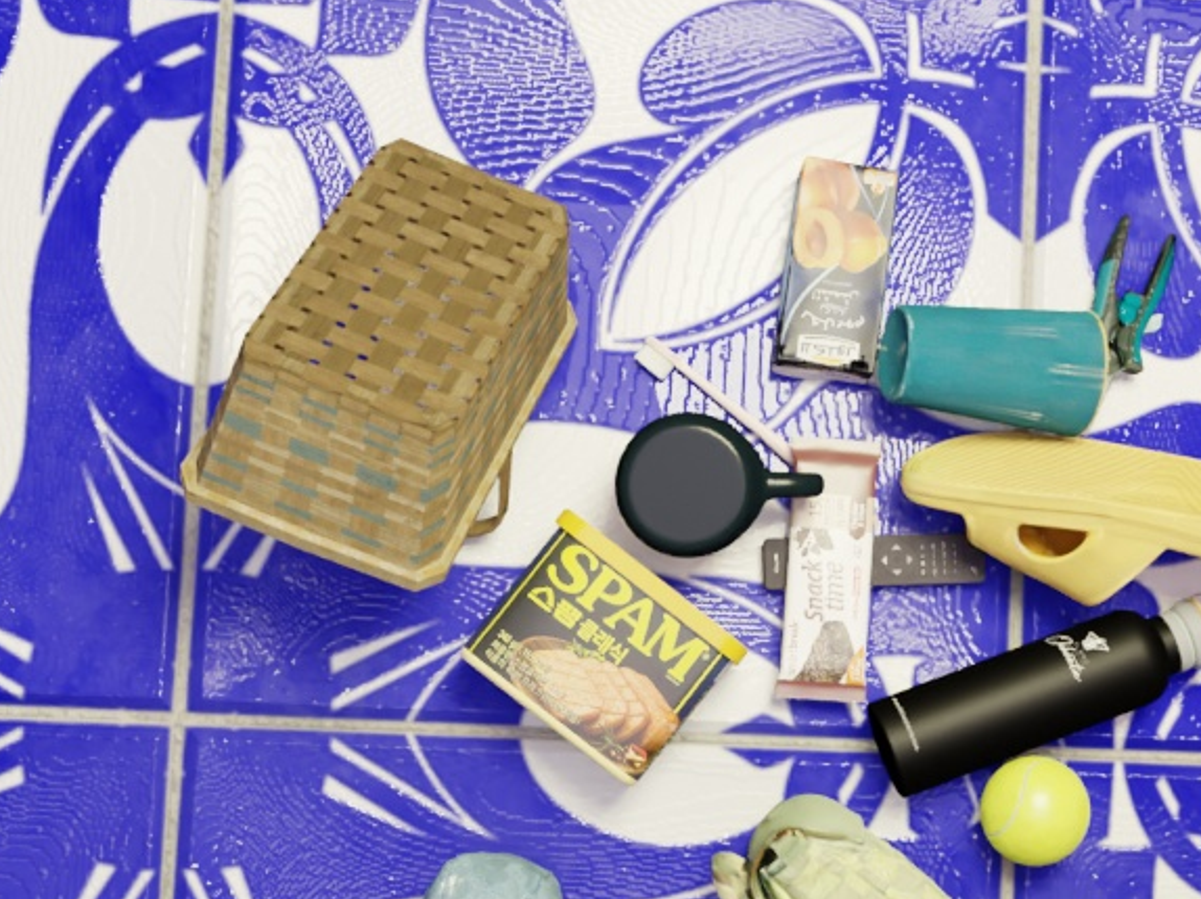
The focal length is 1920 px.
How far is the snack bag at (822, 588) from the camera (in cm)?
115.7
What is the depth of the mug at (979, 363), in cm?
114.5
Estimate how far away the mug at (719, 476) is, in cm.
112.2
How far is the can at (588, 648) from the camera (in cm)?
112.7
